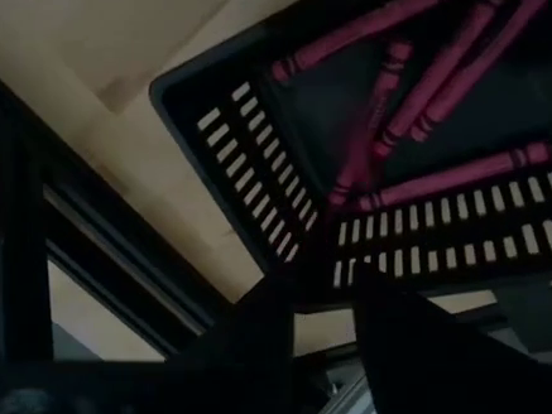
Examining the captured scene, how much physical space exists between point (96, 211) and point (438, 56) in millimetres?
194

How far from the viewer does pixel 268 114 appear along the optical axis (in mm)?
179

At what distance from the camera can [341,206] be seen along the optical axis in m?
0.20

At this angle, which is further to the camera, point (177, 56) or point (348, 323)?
point (348, 323)

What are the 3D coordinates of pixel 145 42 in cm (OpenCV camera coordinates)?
(-5.8, -7.4, 18.5)

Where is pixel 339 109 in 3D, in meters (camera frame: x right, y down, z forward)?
(0.027, -0.042, 0.174)

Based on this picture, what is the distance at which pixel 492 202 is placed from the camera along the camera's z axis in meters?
0.16

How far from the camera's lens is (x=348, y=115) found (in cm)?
17.5

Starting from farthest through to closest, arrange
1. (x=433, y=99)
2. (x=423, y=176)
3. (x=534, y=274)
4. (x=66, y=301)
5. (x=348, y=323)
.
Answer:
(x=66, y=301), (x=348, y=323), (x=423, y=176), (x=433, y=99), (x=534, y=274)

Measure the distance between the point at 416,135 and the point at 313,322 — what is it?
143 mm

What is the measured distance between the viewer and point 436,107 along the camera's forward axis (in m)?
0.16

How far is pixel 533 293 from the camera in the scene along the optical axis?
0.636ft

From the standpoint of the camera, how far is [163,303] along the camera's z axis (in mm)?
275

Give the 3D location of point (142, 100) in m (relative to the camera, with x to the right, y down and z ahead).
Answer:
(-0.066, -0.053, 0.204)

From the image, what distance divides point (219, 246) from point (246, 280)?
0.097ft

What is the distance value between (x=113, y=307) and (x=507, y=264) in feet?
0.80

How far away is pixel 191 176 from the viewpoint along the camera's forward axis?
0.22 meters

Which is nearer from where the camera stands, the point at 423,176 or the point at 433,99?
the point at 433,99

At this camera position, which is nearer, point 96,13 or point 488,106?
point 488,106

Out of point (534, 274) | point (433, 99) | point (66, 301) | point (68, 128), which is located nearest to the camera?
point (534, 274)

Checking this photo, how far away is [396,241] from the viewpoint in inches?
6.92

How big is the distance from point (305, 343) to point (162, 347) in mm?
99

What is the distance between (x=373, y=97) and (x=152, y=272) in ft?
0.56
